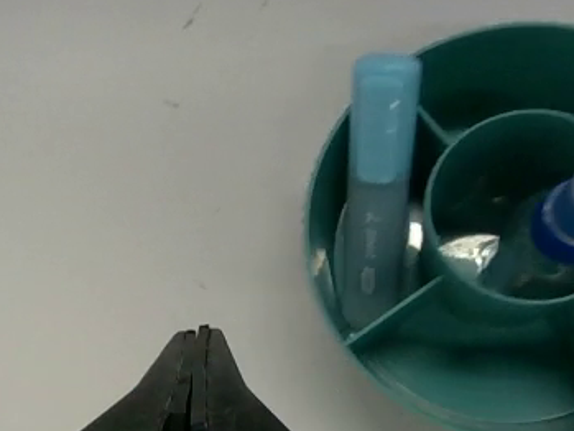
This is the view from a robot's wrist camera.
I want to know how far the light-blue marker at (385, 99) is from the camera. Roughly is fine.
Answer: About 22 cm
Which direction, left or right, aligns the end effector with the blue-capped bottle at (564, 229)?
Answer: Right
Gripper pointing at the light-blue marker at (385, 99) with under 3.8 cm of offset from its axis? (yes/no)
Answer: No
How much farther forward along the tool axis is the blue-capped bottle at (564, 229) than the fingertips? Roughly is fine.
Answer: About 4 cm
